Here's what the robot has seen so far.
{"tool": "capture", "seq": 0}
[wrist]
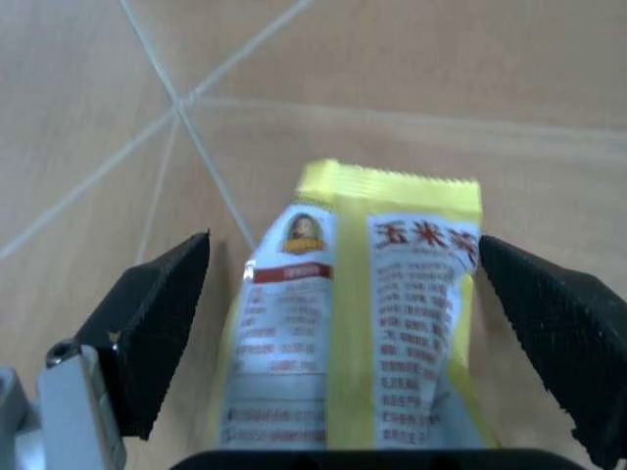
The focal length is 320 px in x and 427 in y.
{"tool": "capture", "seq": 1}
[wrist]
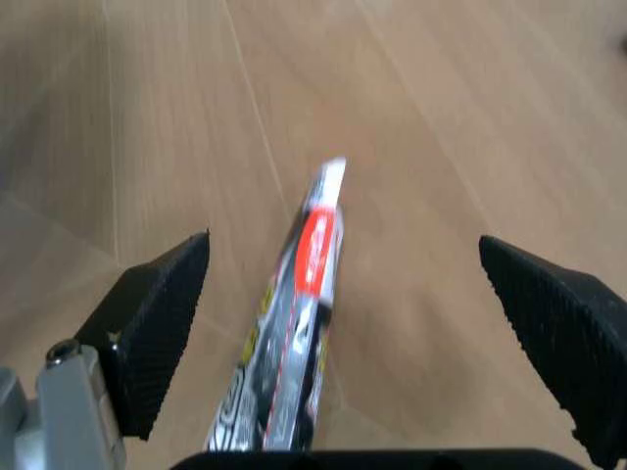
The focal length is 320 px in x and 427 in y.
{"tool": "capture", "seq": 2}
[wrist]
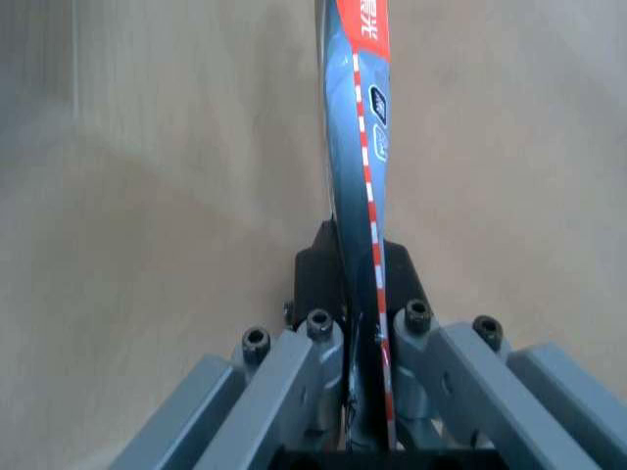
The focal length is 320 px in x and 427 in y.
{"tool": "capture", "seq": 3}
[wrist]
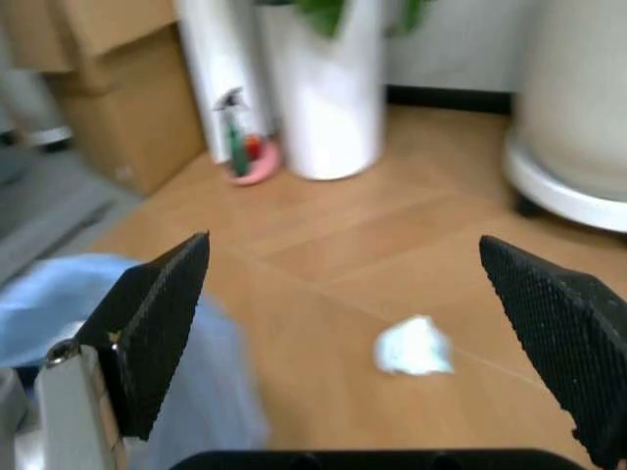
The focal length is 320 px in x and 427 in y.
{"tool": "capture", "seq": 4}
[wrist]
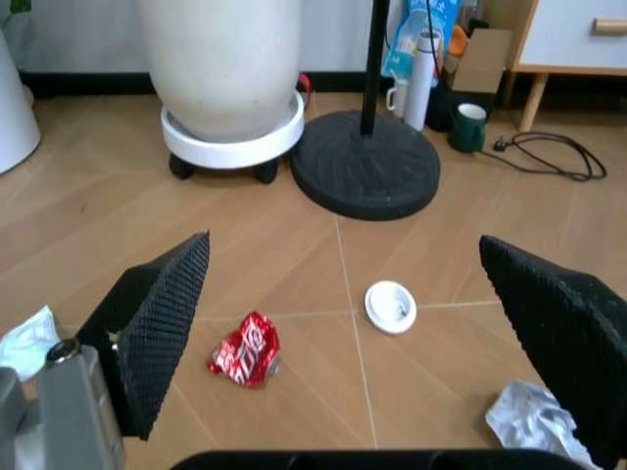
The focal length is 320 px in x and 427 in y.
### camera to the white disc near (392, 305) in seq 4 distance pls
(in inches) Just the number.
23.1

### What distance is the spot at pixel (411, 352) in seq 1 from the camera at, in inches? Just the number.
7.9

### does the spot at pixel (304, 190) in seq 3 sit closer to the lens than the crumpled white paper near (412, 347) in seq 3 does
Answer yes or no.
No.

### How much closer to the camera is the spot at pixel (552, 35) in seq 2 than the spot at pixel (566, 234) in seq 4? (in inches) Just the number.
22.1

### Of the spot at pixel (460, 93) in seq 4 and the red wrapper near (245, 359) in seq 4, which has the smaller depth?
red wrapper near (245, 359) in seq 4

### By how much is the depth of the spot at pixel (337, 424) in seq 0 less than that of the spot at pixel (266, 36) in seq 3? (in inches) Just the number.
32.6

